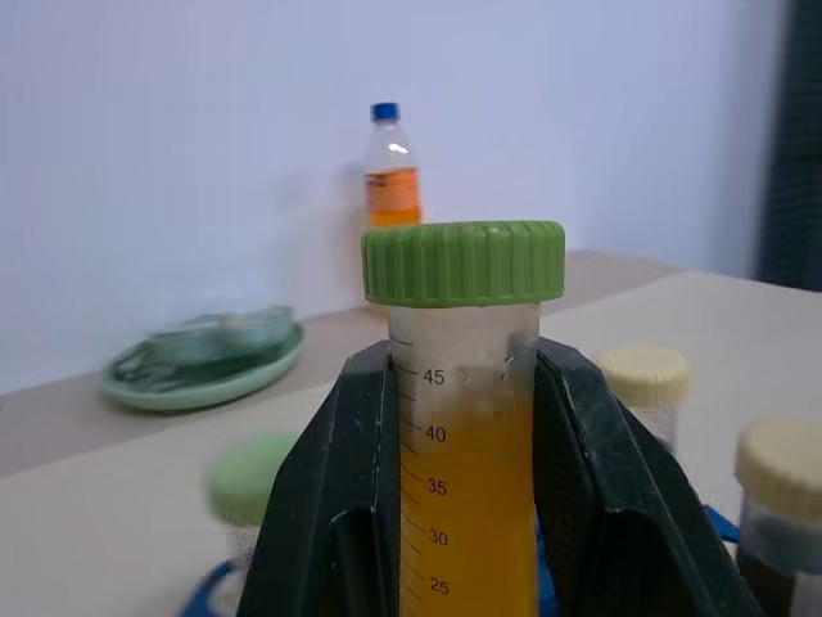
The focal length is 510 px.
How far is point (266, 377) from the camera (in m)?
0.474
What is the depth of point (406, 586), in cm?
9.5
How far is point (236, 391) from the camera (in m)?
0.457
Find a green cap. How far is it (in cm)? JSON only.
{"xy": [463, 264], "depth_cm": 7.3}
